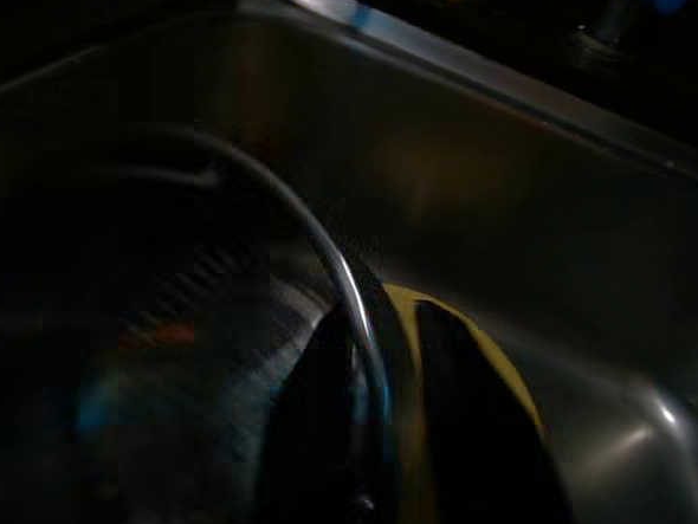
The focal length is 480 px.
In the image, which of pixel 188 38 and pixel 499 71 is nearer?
pixel 188 38

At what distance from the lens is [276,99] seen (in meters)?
0.333

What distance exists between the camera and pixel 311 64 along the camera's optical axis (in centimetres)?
32.8

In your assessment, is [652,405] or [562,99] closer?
[562,99]

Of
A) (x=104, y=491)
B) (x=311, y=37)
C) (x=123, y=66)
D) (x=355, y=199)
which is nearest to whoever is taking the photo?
(x=104, y=491)

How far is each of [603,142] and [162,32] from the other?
0.289 meters

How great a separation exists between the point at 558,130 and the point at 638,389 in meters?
0.242

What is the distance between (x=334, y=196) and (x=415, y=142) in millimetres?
81

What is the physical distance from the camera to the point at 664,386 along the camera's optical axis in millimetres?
408

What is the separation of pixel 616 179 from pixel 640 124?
0.042 meters

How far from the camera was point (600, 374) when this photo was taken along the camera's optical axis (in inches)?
16.60

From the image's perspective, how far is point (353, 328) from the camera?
0.278 feet

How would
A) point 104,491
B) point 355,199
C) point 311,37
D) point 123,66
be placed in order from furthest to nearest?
point 355,199 > point 311,37 > point 123,66 > point 104,491

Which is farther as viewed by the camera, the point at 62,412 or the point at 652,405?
the point at 652,405

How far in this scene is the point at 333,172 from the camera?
0.375 metres

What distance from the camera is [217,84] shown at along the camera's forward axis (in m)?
0.305

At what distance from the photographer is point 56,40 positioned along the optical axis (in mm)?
200

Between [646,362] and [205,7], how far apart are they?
43.5 centimetres

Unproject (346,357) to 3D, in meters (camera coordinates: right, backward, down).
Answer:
(-0.001, -0.082, 0.016)

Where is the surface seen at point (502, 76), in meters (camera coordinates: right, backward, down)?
(0.107, -0.330, -0.130)

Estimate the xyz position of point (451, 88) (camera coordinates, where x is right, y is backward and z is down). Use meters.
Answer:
(0.071, -0.328, -0.121)

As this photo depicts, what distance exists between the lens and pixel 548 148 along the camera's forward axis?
0.332m

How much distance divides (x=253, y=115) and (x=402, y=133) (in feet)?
0.355
